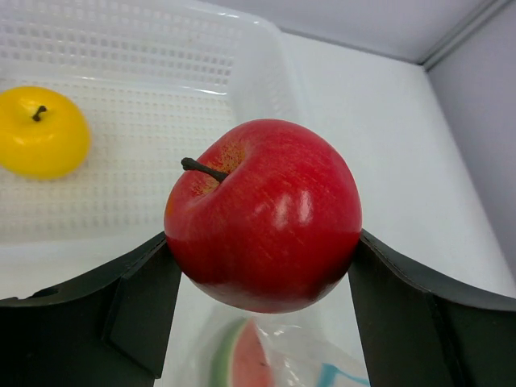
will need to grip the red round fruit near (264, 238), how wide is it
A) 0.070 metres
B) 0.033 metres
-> A)
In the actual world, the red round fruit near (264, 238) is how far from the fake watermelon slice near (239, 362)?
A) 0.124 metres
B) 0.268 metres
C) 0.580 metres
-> B)
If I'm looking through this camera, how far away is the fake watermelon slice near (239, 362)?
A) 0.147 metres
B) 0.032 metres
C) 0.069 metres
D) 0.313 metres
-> D)
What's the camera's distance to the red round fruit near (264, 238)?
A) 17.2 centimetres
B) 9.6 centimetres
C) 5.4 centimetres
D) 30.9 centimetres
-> B)
